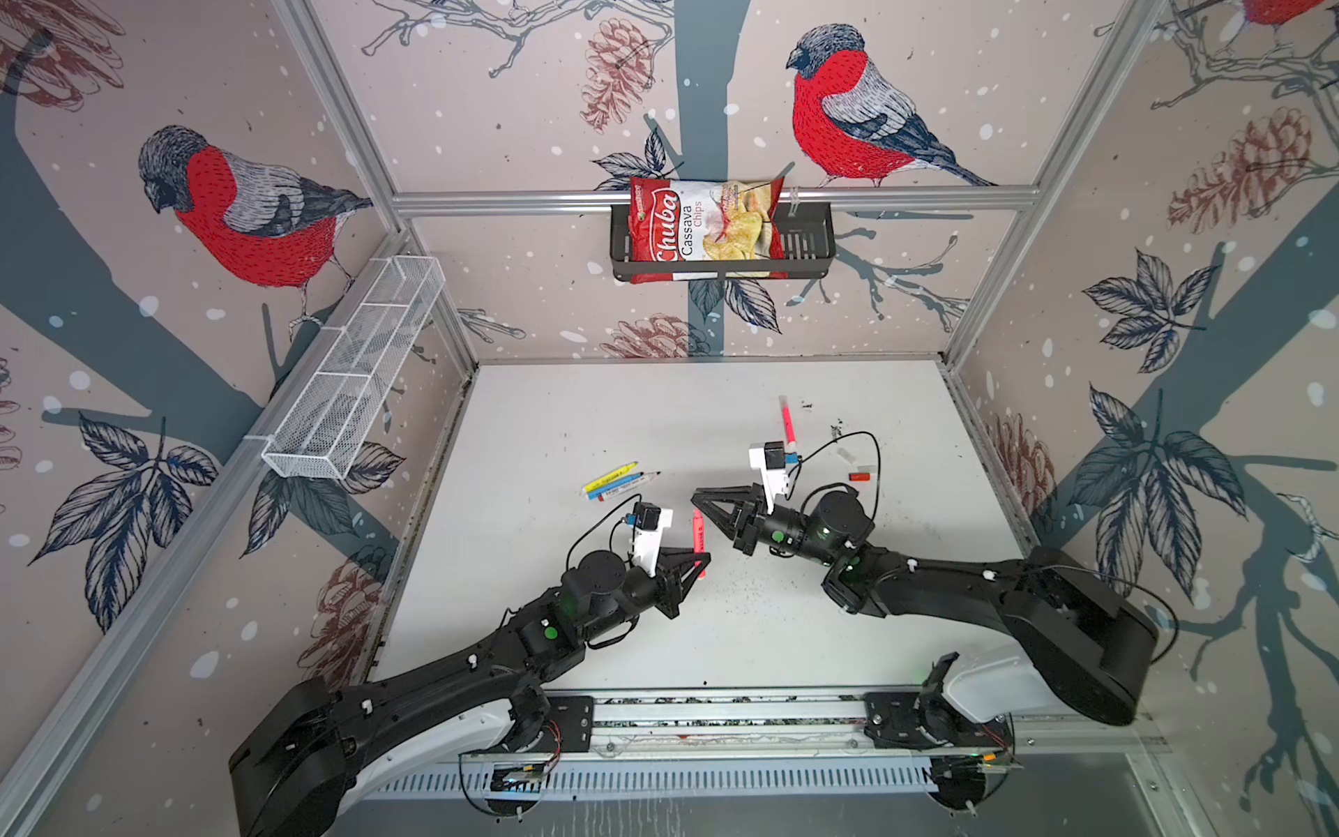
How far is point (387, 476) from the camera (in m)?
0.962
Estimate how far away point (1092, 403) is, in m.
0.827
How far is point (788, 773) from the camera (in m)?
0.711
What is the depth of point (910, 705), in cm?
75.6
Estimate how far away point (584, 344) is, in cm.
124.3
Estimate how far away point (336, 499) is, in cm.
82.4
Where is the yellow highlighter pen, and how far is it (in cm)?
(616, 473), 102.2 cm
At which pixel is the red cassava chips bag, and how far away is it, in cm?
(672, 220), 89.1 cm
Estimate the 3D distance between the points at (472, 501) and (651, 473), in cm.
35.5
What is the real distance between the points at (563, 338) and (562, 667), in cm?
80.7
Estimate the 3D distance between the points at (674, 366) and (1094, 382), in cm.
82.6
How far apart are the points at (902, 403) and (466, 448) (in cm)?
97.9
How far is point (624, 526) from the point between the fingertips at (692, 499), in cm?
11.0
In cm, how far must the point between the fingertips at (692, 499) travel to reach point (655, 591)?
13.3
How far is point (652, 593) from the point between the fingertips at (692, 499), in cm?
13.7
